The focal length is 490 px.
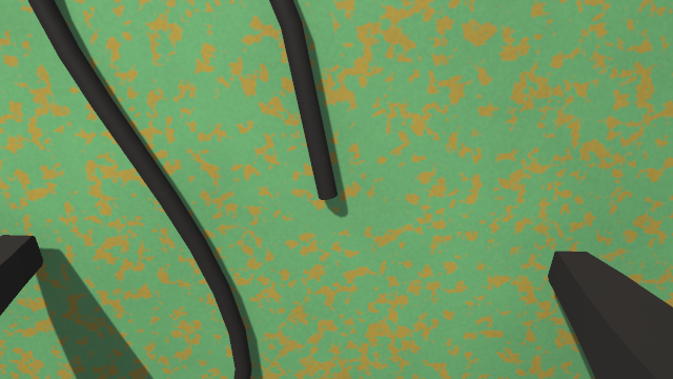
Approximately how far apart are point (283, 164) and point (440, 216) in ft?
0.111

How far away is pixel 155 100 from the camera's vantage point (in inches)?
3.61

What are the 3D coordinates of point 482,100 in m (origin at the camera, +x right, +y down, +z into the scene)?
(0.027, -0.017, 0.092)

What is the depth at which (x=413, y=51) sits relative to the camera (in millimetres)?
88

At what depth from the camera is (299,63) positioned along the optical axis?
85mm

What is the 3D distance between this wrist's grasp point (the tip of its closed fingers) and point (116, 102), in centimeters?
4.5

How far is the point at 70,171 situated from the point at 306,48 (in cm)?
5.3

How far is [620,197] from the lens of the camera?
9.9 centimetres

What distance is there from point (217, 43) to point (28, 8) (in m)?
0.033

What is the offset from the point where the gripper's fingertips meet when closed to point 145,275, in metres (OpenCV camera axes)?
(-0.033, 0.005, 0.006)

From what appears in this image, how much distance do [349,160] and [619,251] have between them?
61 millimetres

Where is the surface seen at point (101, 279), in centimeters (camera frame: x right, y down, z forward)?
(-5.1, 2.0, 10.6)

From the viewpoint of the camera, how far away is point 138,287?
4.20 inches

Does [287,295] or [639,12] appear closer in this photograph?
[639,12]

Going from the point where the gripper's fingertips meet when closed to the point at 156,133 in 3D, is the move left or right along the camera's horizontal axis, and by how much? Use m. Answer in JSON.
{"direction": "left", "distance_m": 0.026}

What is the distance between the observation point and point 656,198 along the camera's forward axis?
99mm

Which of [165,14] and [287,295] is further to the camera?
[287,295]

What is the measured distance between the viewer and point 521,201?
3.90 inches

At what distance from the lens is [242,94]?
91 millimetres

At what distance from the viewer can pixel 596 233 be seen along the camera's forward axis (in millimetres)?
102

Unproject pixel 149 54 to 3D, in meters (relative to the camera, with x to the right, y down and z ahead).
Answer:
(-0.034, -0.025, 0.089)

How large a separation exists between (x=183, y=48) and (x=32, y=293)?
0.214ft

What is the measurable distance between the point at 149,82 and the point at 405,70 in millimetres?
48
